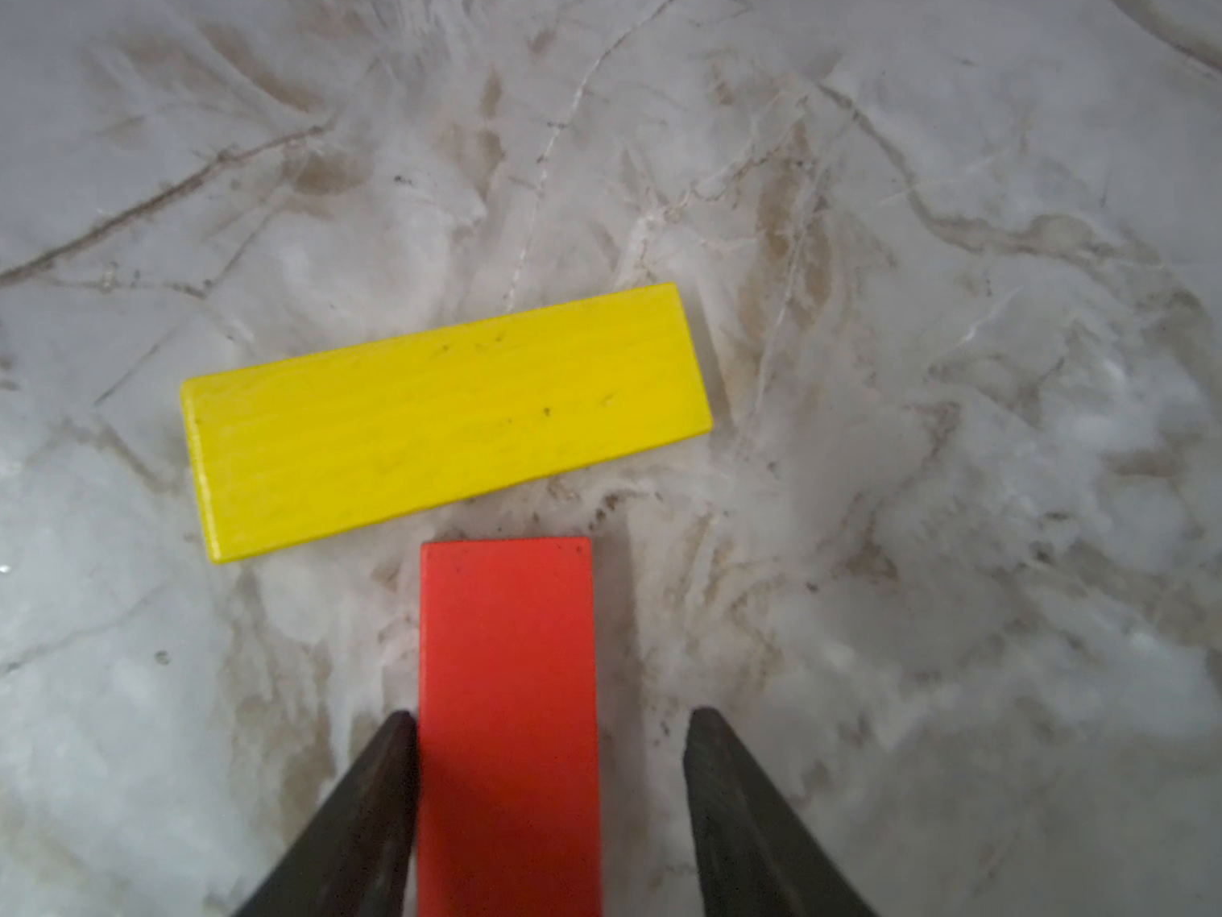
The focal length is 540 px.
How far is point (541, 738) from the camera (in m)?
0.086
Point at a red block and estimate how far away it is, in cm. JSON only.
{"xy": [510, 710], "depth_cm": 8.7}
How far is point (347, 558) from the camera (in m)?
0.101
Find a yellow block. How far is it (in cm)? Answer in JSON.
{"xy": [349, 438], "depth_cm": 9.1}
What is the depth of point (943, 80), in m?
0.144
